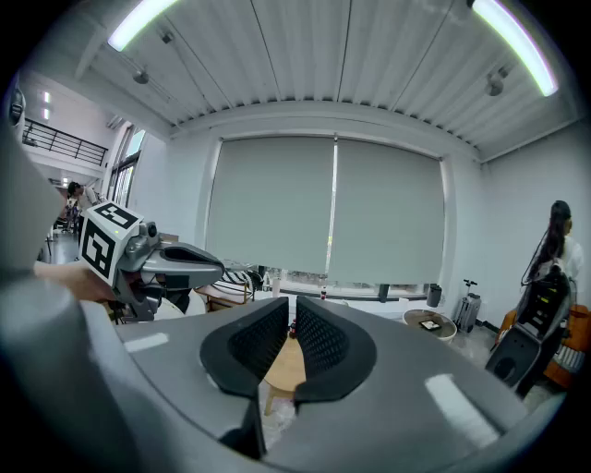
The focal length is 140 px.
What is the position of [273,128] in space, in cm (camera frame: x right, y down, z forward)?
(-28.2, -142.3, 165.1)

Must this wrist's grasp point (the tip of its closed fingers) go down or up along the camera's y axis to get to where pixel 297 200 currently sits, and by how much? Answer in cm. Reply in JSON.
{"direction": "up", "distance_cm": 44.9}

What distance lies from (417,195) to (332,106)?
163.5 centimetres

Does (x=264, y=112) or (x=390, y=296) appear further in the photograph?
(x=390, y=296)

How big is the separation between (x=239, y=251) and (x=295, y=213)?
0.909 m

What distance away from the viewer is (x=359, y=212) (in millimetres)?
1627

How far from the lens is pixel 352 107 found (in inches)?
53.23

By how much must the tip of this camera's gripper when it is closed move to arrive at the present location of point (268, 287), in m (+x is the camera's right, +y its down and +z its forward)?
(-0.312, 0.627, 1.519)

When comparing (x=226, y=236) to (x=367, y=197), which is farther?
(x=226, y=236)

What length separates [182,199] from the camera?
1756mm

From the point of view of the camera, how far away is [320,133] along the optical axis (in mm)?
1660

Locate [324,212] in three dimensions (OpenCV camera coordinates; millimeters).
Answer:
(373, -251, 1685)

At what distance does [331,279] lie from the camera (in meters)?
1.660

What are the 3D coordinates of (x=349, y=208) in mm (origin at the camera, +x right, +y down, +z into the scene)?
(682, -297, 1644)

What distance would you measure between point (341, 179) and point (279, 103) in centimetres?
134.8

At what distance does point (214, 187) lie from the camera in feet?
6.221

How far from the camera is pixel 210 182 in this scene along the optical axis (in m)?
1.866

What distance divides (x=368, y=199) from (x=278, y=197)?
3.793 ft

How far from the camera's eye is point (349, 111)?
136.2 centimetres

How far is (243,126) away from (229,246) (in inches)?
69.76

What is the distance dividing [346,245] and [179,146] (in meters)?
3.127

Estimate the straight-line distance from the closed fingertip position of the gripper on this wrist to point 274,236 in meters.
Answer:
1.672

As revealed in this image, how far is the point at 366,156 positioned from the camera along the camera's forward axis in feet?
5.309

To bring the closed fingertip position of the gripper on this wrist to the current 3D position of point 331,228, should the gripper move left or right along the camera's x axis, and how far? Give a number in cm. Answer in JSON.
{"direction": "right", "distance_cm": 45.6}

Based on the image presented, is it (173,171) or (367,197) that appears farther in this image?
(173,171)
